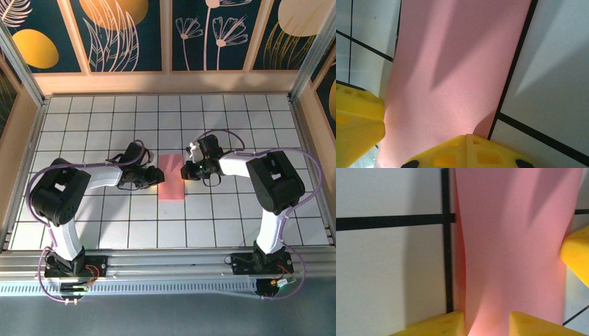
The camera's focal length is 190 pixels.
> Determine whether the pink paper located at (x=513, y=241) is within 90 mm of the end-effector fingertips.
Yep
